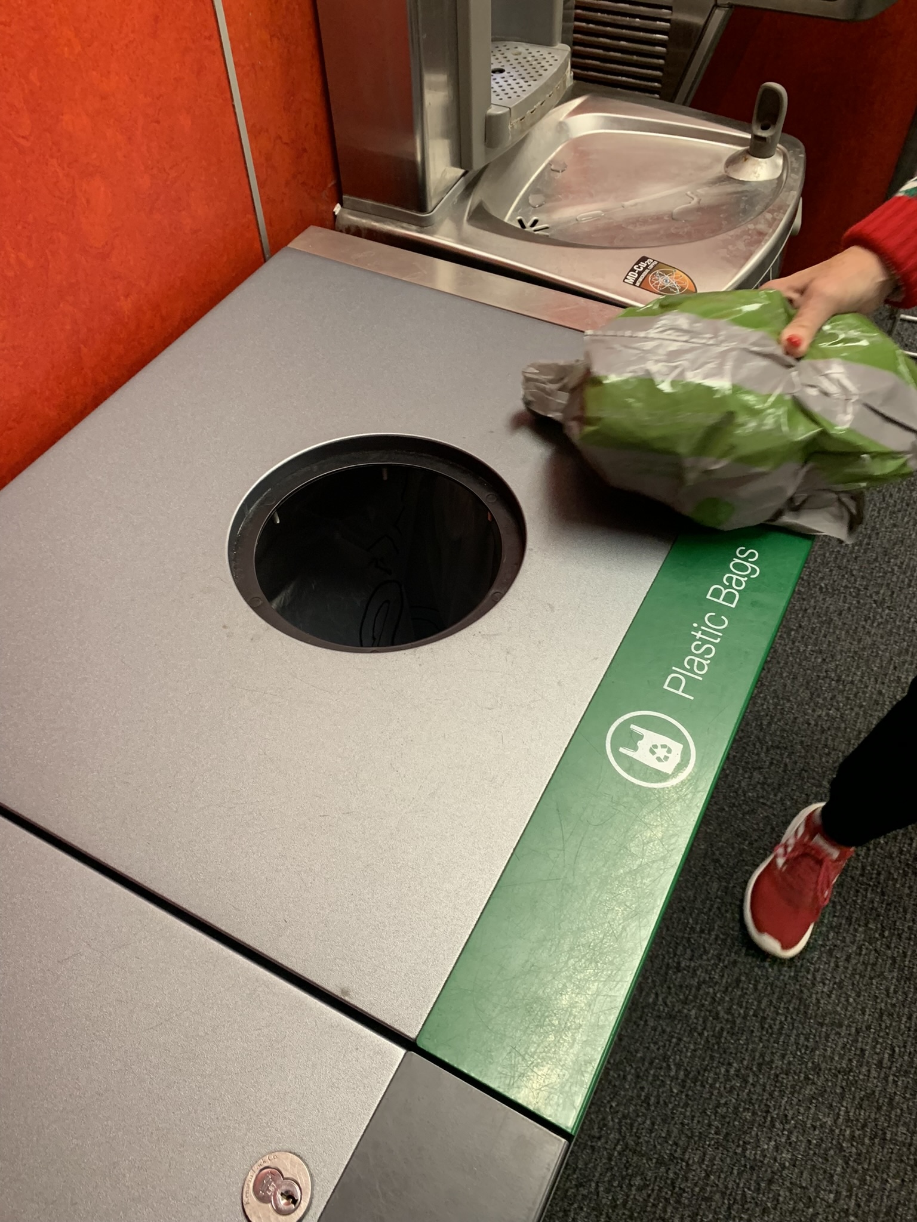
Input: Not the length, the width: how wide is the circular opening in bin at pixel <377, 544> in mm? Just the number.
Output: 168
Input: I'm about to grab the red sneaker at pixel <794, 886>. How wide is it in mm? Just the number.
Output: 77
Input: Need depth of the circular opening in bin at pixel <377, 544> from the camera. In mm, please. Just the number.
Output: 1020
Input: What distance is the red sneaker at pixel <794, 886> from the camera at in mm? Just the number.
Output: 1173
